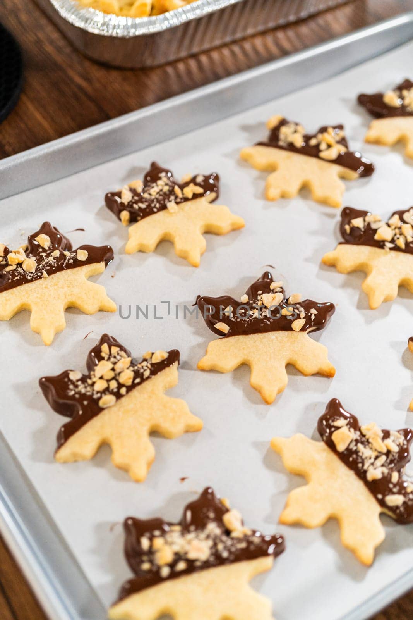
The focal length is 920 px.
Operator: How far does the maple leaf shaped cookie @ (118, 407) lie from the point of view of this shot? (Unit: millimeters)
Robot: approx. 488mm
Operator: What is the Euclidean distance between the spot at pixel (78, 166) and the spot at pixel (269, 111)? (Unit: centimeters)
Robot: approx. 14.5cm
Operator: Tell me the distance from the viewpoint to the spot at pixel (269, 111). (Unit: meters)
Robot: approx. 0.640m
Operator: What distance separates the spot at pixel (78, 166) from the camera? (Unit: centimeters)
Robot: approx. 58.6cm
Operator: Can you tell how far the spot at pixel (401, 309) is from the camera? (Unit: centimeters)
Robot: approx. 55.0cm
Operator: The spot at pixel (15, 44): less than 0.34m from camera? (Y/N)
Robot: N
